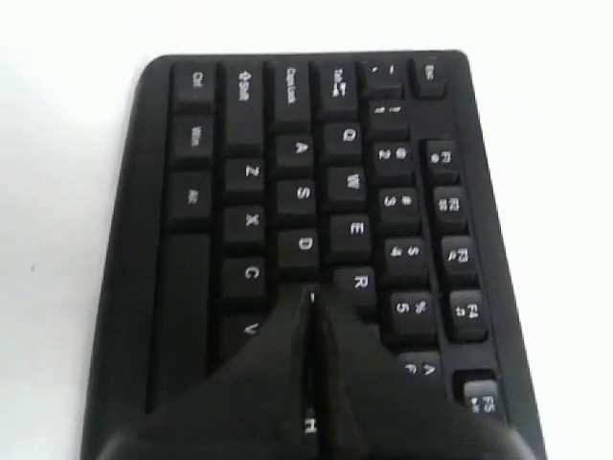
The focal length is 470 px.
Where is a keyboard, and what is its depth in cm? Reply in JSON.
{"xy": [309, 170], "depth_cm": 17.9}
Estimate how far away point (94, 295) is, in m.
0.176
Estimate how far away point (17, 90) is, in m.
0.203
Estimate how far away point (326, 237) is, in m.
0.170
